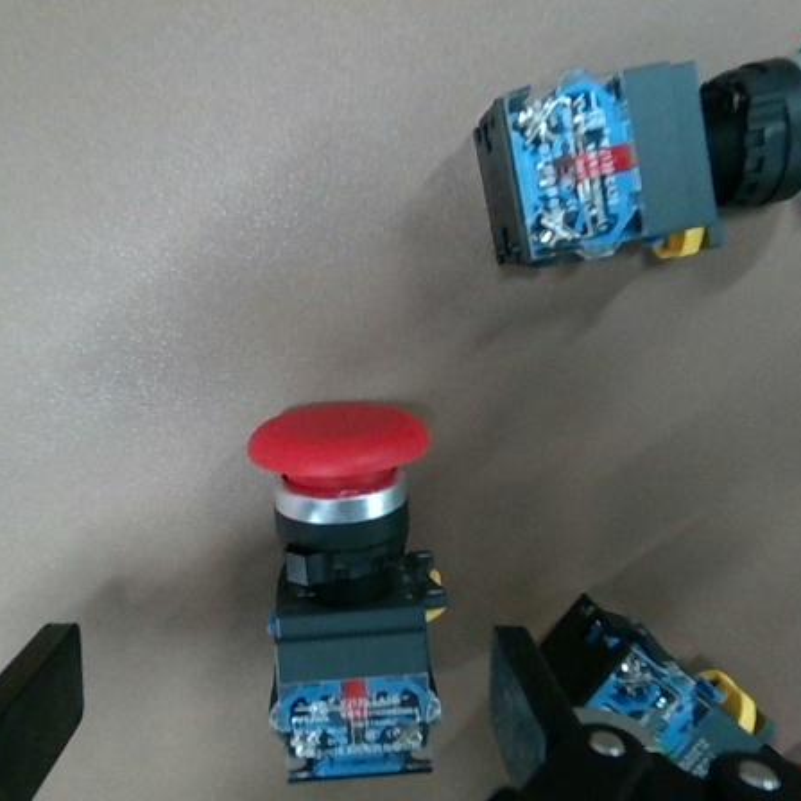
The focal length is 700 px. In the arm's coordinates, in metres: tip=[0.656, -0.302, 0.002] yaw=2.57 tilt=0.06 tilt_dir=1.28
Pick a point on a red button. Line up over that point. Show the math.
Red button: pixel (332, 450)
Going straight down, the gripper lands at: (288, 641)
Offset right in the picture ~ 0.011 m
Offset up in the picture ~ 0.051 m
Picture right, in the arm's axes = (cos(yaw), sin(yaw)) = (cos(2.57), sin(2.57)) = (-0.841, 0.541)
Picture up, in the arm's axes = (-sin(yaw), cos(yaw)) = (-0.541, -0.841)
Move = offset right * picture right + offset up * picture up = 0.011 * (-0.841, 0.541) + 0.051 * (-0.541, -0.841) = (-0.037, -0.037) m
New position = tip + move = (0.656, -0.302) + (-0.037, -0.037) = (0.619, -0.339) m
Distance to move = sqrt((-0.037)**2 + (-0.037)**2) = 0.052 m
Lined up to begin with (within 0.02 m)? 0.052 >= 0.02, so no
